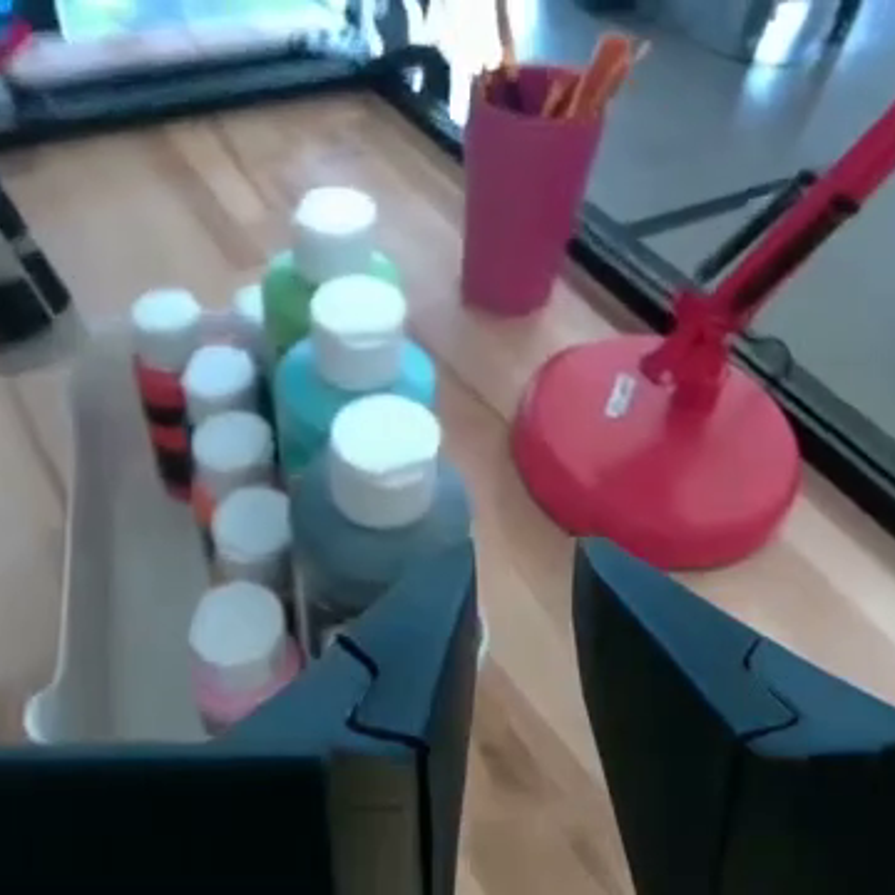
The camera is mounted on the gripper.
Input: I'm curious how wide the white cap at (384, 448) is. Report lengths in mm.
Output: 26 mm wide.
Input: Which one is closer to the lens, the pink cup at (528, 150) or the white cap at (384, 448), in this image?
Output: The closer one is the white cap.
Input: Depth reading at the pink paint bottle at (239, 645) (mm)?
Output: About 225 mm.
